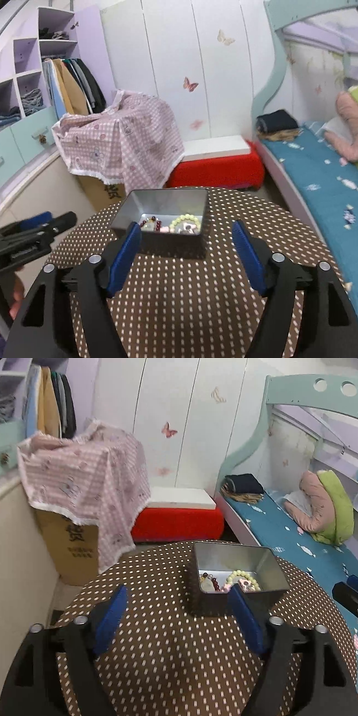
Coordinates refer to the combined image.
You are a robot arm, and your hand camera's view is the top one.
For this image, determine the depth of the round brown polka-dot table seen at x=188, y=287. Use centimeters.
20.6 centimetres.
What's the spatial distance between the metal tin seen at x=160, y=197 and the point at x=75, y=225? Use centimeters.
18.2 centimetres.
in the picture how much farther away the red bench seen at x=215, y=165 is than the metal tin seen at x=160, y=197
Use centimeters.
91.2 centimetres.
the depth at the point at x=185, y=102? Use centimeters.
134.2 centimetres.
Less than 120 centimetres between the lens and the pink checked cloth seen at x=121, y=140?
Yes.
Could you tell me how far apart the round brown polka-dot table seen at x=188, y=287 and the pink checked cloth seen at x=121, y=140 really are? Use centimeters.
68.2 centimetres.
